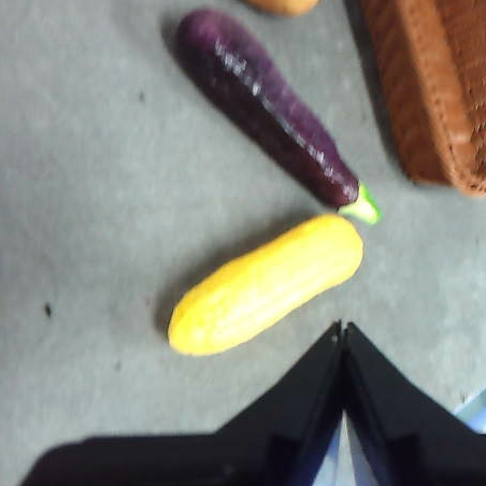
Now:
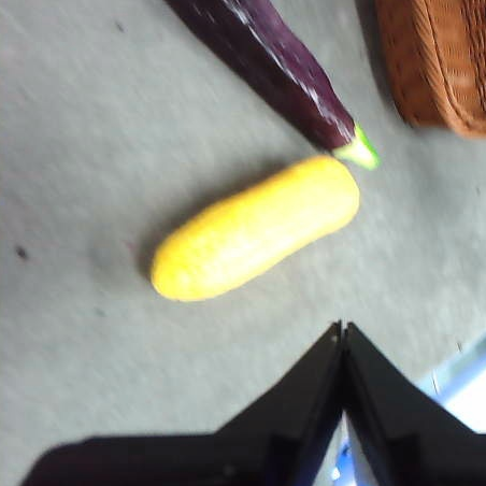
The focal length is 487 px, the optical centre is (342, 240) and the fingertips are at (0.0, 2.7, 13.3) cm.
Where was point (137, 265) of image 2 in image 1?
[154, 321]
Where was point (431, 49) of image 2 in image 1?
[435, 115]
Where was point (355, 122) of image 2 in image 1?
[359, 180]
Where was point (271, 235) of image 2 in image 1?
[280, 291]
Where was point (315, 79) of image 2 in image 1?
[321, 142]
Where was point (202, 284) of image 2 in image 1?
[215, 338]
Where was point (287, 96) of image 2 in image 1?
[296, 158]
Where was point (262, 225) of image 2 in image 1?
[272, 281]
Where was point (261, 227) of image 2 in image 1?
[271, 284]
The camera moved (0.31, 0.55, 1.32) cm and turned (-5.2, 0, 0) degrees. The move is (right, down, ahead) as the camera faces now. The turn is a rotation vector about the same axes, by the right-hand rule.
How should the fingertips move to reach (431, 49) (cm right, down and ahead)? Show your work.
Match in image 1: (435, 115)
Lens distortion: small, but the point shifts too little to triangulate reliably
Depth ≈ 34.1 cm
Right of the camera = (x - centre x) · depth / focal length = (431 - 342) · 34.1 / 487 = 6.2 cm
Down from the camera = (y - centre y) · depth / focal length = (49 - 240) · 34.1 / 487 = -13.4 cm
Offset = (right, down, depth) - fingertips = (6.2, -13.4, 34.1) - (0.0, 2.7, 13.3) = (6.2, -16.1, 20.8) cm
Would closing now pinch that exact spot? no
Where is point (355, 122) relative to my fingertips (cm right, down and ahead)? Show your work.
Match in image 1: (359, 180)
Lens distortion: small
With the camera's turn undone = (359, 180) rotated by (5.2, 0, 0) degrees = (359, 134)
Disparity in y = 134 - 122 = 12 px
Pixels from centre = 134 - 240 = -106 px
Depth = (focal length · move down - pixels from centre · move ahead) / disparity = (487 · 0.55 - (-106) · 1.32) / 12 = (267.85 - (-139.92)) / 12 = 407.77 / 12 = 34.0 cm
Right of the camera = (x - centre x) · depth / focal length = (355 - 342) · 34.0 / 487 = 0.9 cm
Down from the camera = (y - centre y) · depth / focal length = (122 - 240) · 34.0 / 487 = -8.2 cm
Offset = (right, down, depth) - fingertips = (0.9, -8.2, 34.0) - (0.0, 2.7, 13.3) = (0.9, -10.9, 20.7) cm
Would closing now pinch that exact spot? no
